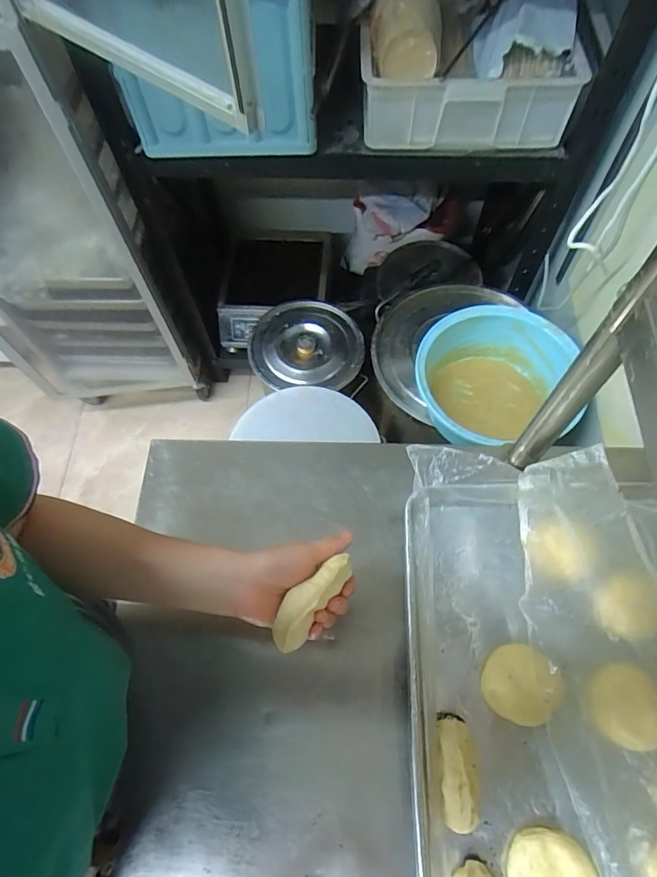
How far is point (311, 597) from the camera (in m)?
0.390
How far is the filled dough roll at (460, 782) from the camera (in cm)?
46.3
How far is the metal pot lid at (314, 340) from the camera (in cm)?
127.8
